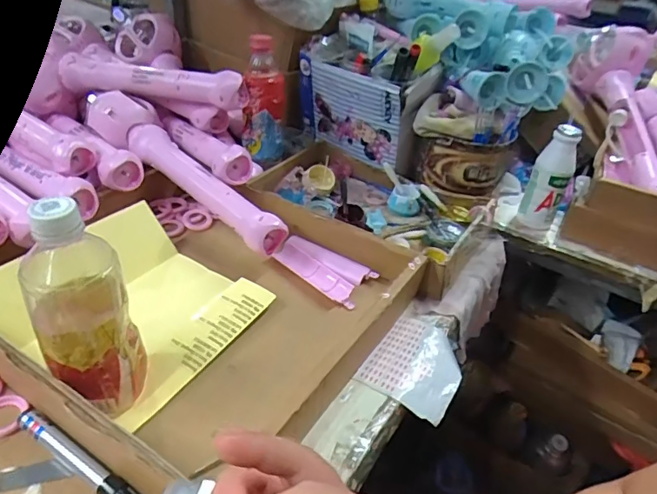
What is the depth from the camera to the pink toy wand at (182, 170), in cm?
61.0
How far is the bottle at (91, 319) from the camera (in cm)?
38.3
